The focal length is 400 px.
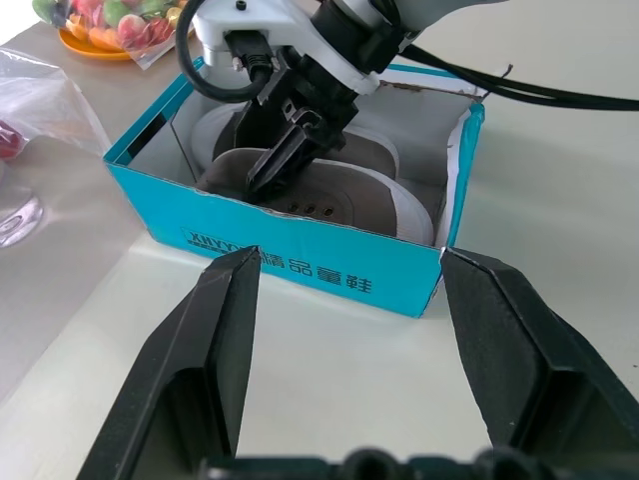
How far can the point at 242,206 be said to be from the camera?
20.9cm

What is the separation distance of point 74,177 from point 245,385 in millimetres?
328

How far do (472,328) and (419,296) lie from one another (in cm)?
14.3

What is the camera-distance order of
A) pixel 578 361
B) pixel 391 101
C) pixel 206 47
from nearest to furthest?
pixel 578 361, pixel 206 47, pixel 391 101

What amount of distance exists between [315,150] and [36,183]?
0.253m

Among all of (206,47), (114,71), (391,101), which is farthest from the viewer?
(114,71)

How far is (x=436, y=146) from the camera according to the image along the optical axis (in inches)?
10.79

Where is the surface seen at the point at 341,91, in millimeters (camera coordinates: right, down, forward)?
(12, -81, 210)

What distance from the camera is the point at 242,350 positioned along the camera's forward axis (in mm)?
76

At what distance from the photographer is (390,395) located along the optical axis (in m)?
0.219

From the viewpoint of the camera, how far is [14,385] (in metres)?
0.236

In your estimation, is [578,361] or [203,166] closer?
[578,361]

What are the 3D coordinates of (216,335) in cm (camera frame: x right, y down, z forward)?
(-1.7, 1.5, 6.3)

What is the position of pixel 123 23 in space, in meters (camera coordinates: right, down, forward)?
(-0.187, -0.209, 0.369)

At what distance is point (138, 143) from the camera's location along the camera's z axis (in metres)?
0.233

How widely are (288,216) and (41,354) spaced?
0.188 meters

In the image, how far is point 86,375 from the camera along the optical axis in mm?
238

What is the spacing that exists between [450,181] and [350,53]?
3.46 inches

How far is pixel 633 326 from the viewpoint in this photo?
0.773 ft

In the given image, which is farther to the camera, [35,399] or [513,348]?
[35,399]

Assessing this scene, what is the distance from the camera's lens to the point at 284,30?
18.7 centimetres

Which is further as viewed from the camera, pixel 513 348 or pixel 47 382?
pixel 47 382

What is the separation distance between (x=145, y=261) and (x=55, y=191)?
0.114 m
